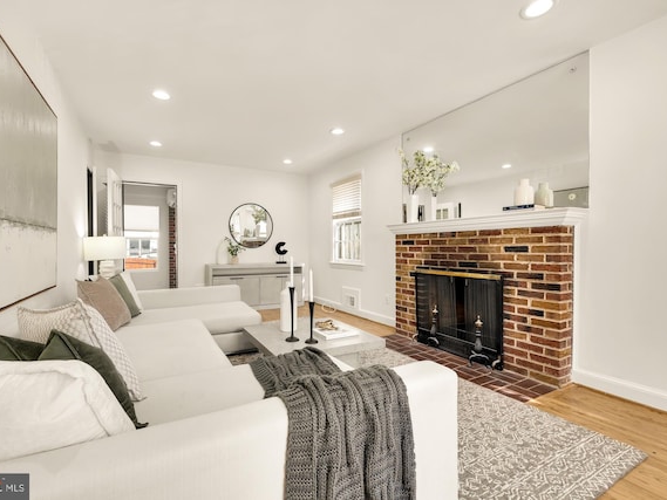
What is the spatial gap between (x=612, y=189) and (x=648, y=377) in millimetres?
1269

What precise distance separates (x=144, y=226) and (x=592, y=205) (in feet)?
22.8

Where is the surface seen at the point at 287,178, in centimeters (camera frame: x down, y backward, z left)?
(-132, -612, 85)

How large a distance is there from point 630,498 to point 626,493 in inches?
1.1

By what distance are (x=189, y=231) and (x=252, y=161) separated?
1.52 metres

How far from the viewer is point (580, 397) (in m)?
2.34

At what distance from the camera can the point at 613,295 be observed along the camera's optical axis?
7.88 ft

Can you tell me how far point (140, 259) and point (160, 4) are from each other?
5598 millimetres

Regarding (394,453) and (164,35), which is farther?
(164,35)

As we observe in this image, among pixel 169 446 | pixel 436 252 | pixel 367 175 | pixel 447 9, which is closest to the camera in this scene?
pixel 169 446

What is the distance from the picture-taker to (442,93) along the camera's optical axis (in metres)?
3.05

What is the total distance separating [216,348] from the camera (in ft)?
6.87

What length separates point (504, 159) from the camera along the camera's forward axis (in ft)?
9.86

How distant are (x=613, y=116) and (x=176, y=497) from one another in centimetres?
318

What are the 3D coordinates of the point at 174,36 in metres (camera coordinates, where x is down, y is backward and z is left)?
(-1.42, -2.18, 1.06)

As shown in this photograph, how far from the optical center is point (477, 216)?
3187 millimetres

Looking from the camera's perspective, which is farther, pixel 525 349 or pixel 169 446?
pixel 525 349

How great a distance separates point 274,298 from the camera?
5460 millimetres

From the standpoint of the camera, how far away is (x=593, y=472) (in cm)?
156

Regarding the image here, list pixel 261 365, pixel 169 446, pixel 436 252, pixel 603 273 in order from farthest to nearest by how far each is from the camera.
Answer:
pixel 436 252 → pixel 603 273 → pixel 261 365 → pixel 169 446

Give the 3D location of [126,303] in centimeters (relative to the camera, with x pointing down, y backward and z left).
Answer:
(45, -273, 174)

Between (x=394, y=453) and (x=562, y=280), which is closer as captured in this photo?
(x=394, y=453)

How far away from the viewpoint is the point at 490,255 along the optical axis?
9.83ft
